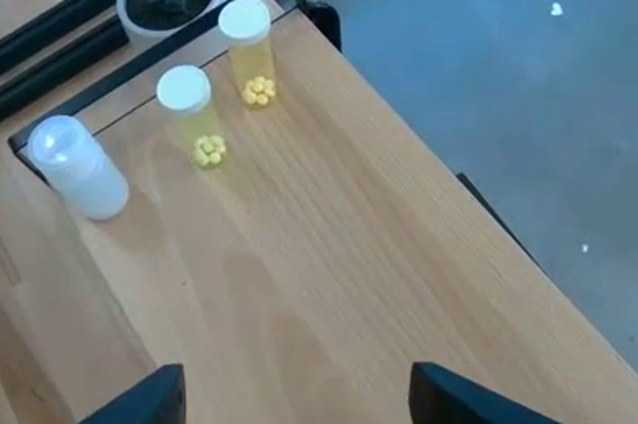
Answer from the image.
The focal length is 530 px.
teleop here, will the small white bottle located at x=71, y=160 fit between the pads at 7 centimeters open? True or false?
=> True.
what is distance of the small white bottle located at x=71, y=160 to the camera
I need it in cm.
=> 26.9 centimeters.
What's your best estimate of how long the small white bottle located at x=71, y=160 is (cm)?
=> 6.5 centimeters.
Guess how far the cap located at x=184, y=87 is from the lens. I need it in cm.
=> 26.1 centimeters.
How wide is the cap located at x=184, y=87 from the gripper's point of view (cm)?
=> 2.7 centimeters.
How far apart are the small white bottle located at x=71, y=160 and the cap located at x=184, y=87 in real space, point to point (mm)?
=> 68 millimeters.
